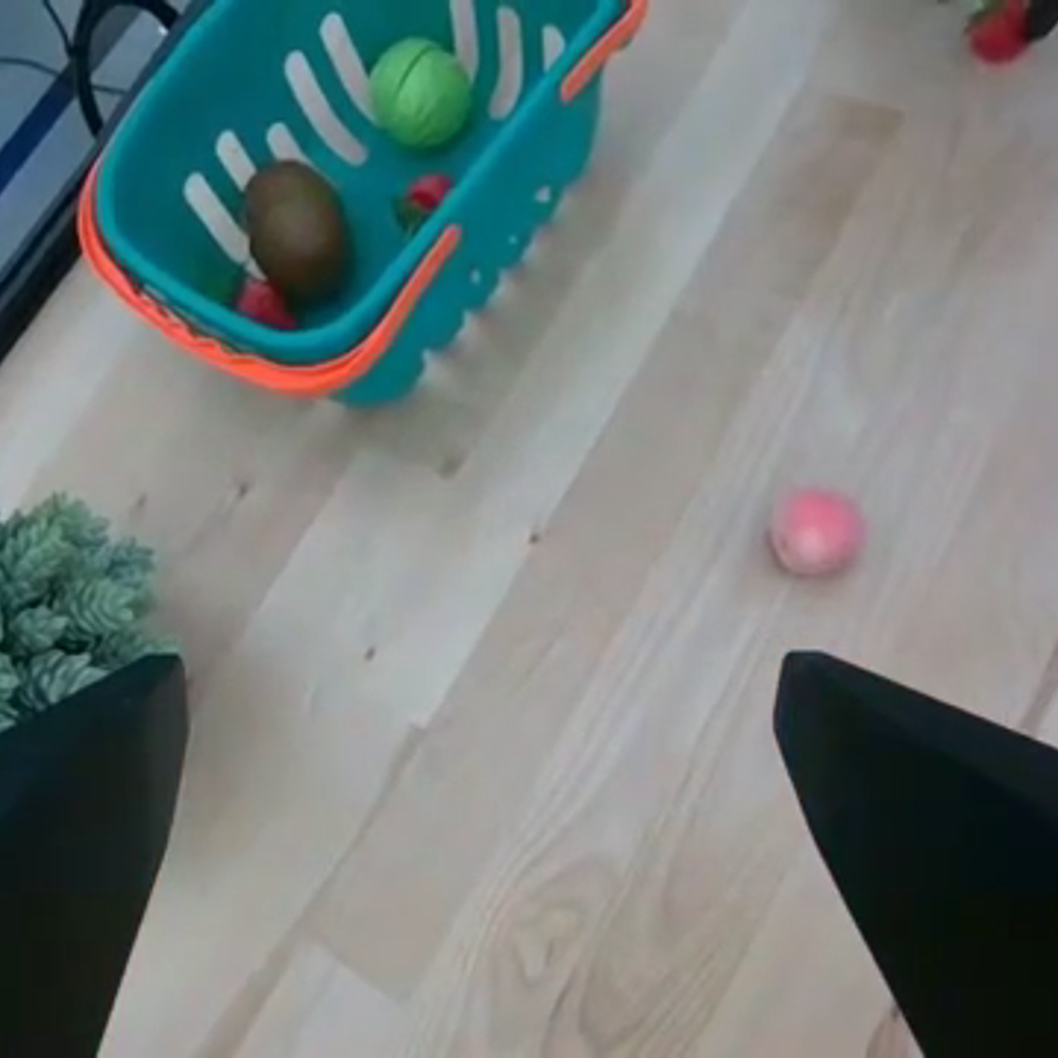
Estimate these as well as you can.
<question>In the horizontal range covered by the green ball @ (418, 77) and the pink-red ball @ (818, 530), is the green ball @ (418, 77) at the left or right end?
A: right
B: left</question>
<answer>B: left</answer>
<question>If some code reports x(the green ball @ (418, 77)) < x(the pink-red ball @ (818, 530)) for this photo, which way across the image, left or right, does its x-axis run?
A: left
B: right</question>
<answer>B: right</answer>
